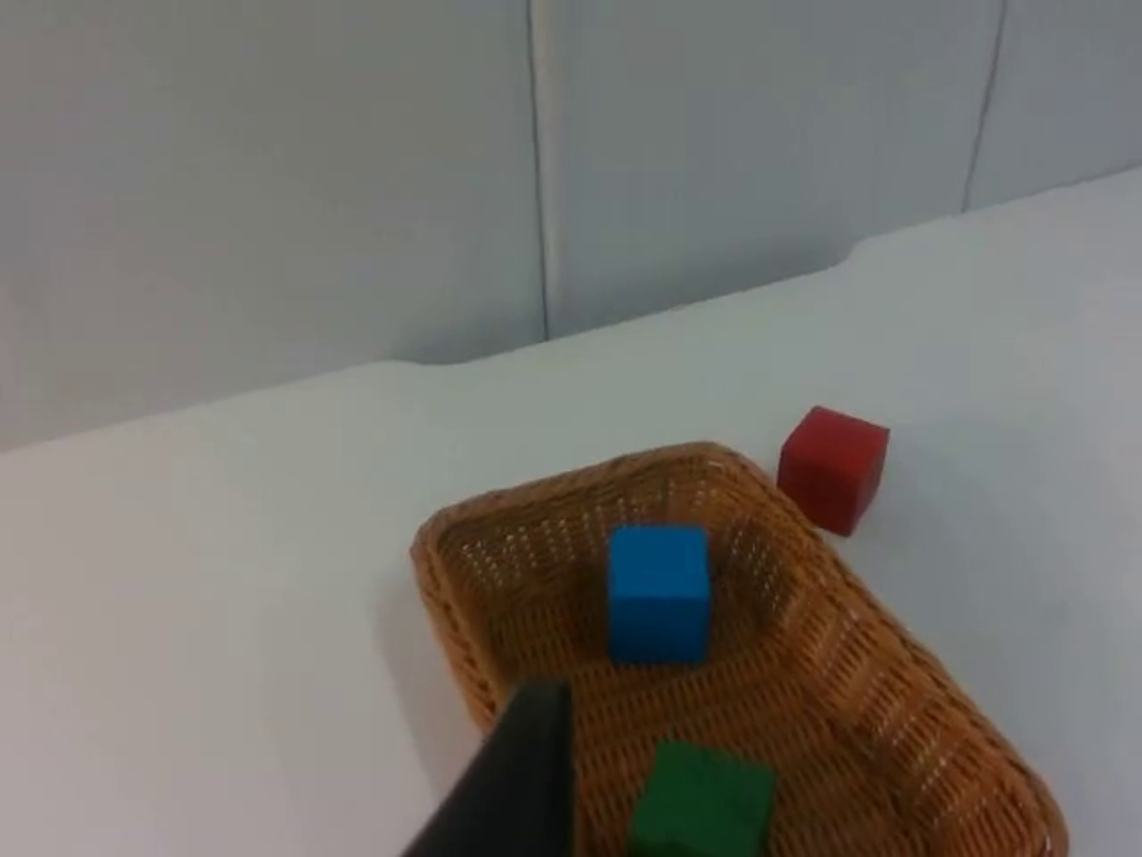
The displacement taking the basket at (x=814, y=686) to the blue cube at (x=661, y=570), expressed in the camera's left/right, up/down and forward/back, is 76 millimeters left, 57 millimeters up and 4 millimeters back.
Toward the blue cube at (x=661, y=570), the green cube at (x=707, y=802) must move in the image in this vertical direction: up.
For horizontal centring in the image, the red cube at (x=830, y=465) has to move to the left.
